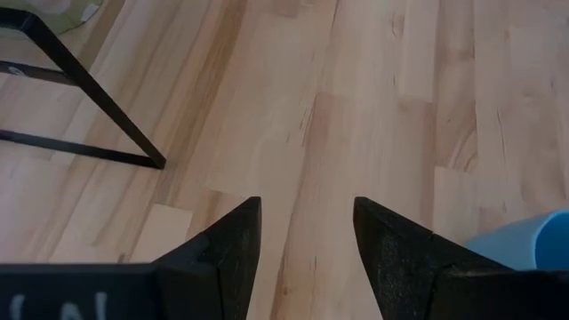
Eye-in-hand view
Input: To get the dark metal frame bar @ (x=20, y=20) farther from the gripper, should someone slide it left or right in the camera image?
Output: Left
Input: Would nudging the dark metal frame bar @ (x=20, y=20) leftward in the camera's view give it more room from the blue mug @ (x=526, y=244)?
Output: Yes
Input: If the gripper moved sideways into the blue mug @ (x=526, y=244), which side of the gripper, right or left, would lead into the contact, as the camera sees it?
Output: Right
